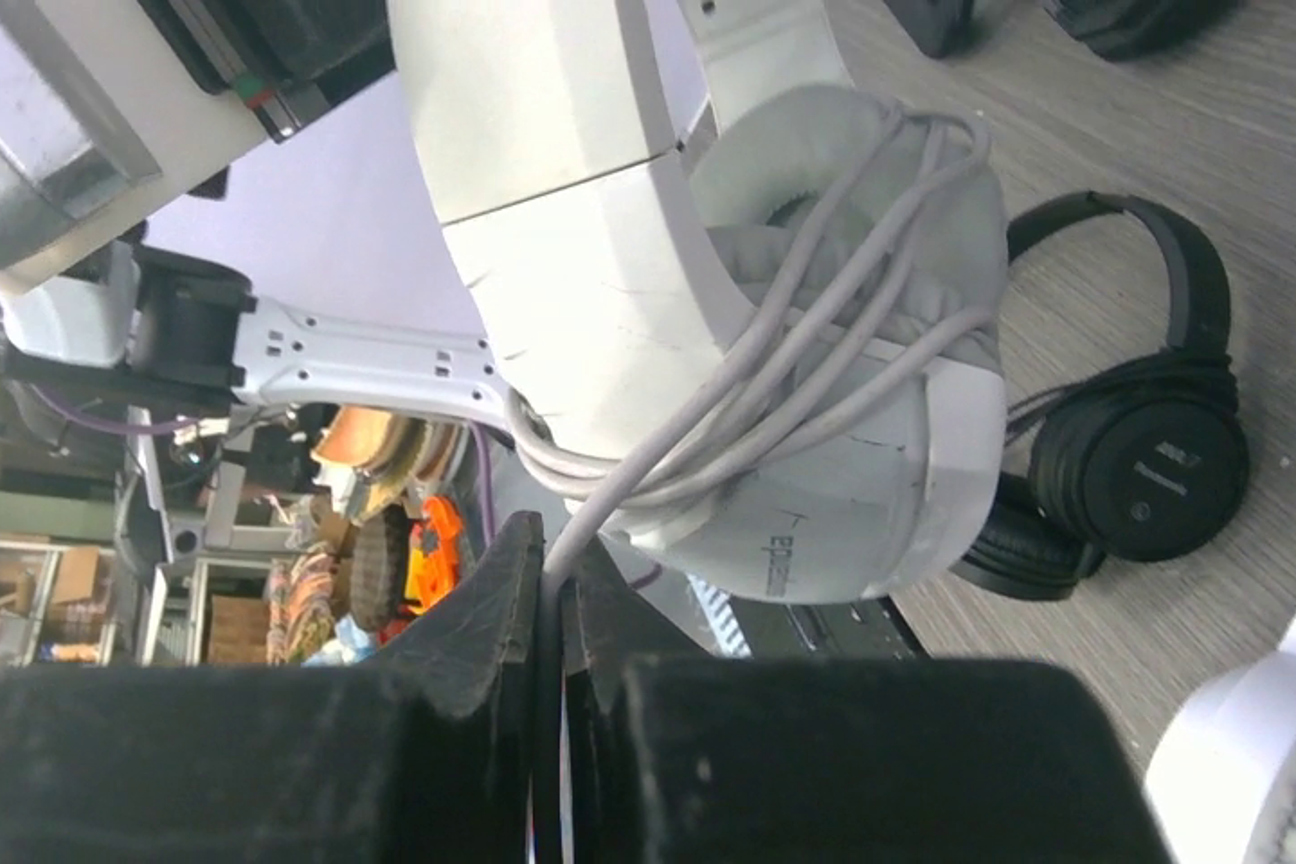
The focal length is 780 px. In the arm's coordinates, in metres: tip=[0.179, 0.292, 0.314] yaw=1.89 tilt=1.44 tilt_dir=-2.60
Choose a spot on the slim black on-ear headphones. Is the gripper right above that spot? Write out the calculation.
Slim black on-ear headphones: pixel (1133, 486)
Going straight down, the gripper lands at: (1260, 660)
Error right in the image ≈ -0.001 m
Error up in the image ≈ 0.060 m
Image right, in the arm's axes = (cos(yaw), sin(yaw)) = (cos(1.89), sin(1.89)) = (-0.314, 0.949)
Image up, in the arm's axes = (-sin(yaw), cos(yaw)) = (-0.949, -0.314)
Move = error right × image right + error up × image up = -0.001 × (-0.314, 0.949) + 0.060 × (-0.949, -0.314) = (-0.057, -0.020) m
New position = tip + move = (0.179, 0.292) + (-0.057, -0.020) = (0.122, 0.272) m
Distance to move = √((-0.057)² + (-0.020)²) = 0.060 m
Lined up (within 0.02 m)? 0.060 ≥ 0.02, so no
